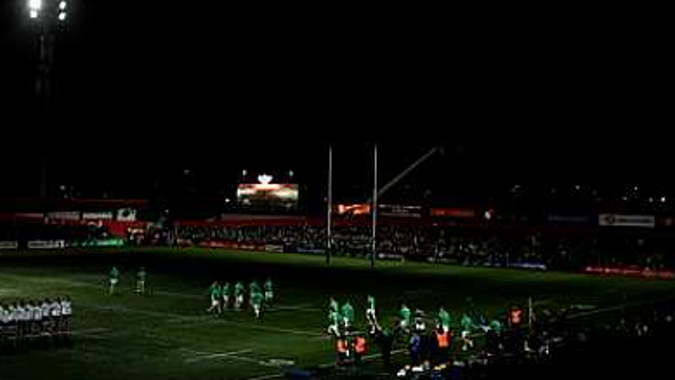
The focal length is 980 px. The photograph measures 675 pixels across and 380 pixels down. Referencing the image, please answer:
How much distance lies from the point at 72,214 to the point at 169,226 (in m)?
7.95

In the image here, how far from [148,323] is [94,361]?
7232mm

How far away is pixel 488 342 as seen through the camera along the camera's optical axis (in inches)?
831

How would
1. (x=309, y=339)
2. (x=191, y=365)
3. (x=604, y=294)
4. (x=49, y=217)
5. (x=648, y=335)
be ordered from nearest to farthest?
(x=648, y=335), (x=191, y=365), (x=309, y=339), (x=604, y=294), (x=49, y=217)

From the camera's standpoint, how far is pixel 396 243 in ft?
224

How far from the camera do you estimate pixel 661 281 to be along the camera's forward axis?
52048 mm

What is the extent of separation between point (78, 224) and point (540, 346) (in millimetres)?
58742

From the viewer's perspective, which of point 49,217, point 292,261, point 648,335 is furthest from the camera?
point 49,217

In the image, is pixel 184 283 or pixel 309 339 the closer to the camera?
pixel 309 339

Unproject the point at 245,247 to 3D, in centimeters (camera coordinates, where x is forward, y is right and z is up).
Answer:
(7415, -701, -437)

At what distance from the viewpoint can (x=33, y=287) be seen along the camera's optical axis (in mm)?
40446

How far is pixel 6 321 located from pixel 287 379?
27.6 ft

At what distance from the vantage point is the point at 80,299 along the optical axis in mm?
37005

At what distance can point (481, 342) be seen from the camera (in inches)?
1110

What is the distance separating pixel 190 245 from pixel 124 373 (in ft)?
179

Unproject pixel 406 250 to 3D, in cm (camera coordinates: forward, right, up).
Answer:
(6606, 451, -402)

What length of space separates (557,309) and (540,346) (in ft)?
54.4

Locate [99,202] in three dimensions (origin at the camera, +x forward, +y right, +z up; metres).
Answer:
(77.35, -19.19, -1.01)

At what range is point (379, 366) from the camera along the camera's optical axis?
24.3m

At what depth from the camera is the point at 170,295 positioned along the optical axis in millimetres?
39174

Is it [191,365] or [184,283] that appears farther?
[184,283]

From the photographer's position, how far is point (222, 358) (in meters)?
24.7

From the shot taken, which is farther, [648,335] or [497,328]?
[497,328]
